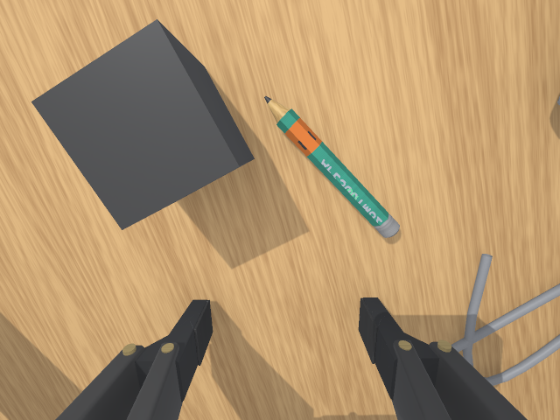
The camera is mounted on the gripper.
Estimate depth: the block at column 144, row 125.
It's 7.6 centimetres away.

How far back from the lens is the pencil at column 332, row 169?
11.4 centimetres.

Tell me if pixel column 534, row 348 is beyond 36 centimetres from the camera. (yes/no)
No

Is distance camera to pixel column 554, row 32 smaller than 20 centimetres? (yes/no)
Yes

Is pixel column 332, row 4 in excess of 20 centimetres from the lens? (yes/no)
No

Please report the distance between the lens and pixel column 88, row 25.
Pixel column 88, row 25 sits about 10.9 centimetres away.

Can you tell how far pixel column 19, row 58 is from the camera?
Estimated at 11.2 centimetres.

Please tell me the depth of pixel column 460, row 0 as seen from the camera.
Somewhere near 10.5 centimetres.

